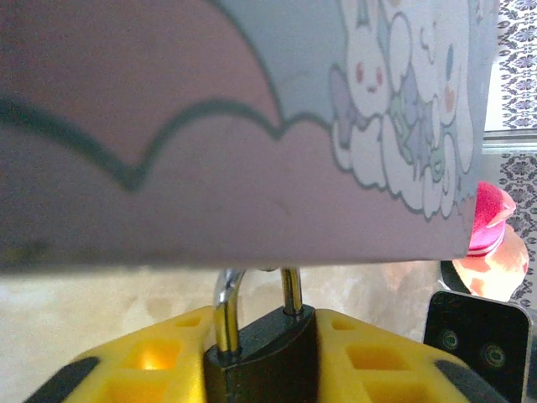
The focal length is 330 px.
Report fingertip-to-padlock at (265, 363) range. (in centimeters)
=> roughly 2.5 cm
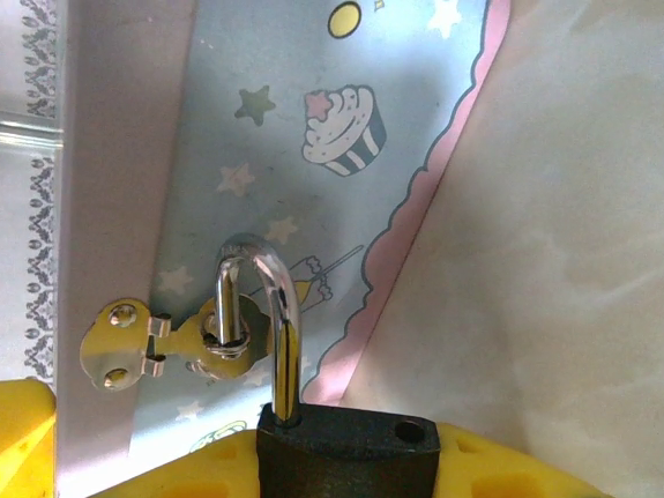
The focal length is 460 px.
Report fingertip-to-padlock at (348, 474) range. (in centimeters)
=> roughly 1.7 cm
